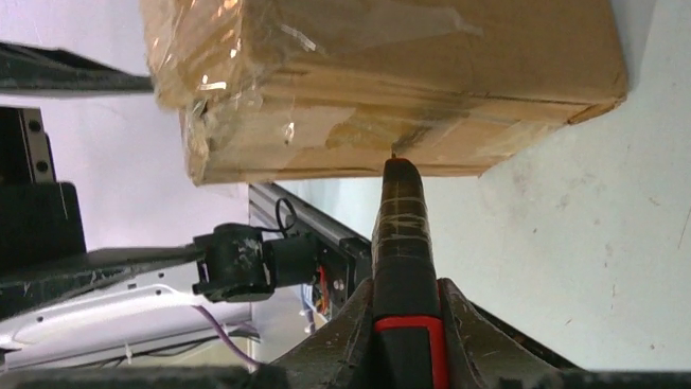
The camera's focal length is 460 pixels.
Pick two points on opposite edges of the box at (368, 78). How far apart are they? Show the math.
Real size ~ 22.3 cm
Edges: (154, 78), (625, 78)
Size in the image = 625 - 154 = 471 px
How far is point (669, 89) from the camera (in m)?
0.232
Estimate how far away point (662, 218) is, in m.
0.241
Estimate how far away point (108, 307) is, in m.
0.468
